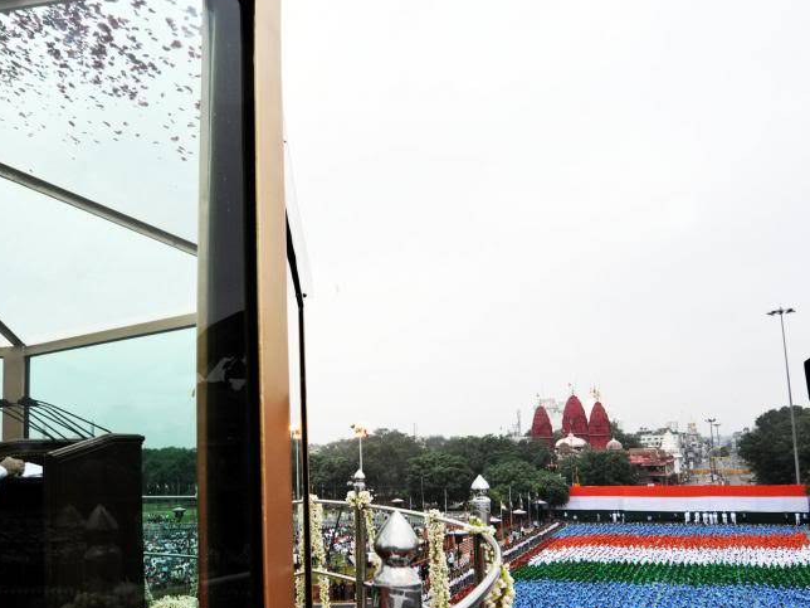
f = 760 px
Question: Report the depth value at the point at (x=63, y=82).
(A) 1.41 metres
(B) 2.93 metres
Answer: (B) 2.93 metres

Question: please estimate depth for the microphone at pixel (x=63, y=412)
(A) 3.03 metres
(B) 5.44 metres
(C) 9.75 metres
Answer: (A) 3.03 metres

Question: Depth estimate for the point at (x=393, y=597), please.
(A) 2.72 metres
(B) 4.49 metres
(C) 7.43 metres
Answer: (A) 2.72 metres

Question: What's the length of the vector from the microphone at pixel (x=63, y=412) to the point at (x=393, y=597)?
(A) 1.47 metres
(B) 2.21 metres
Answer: (A) 1.47 metres

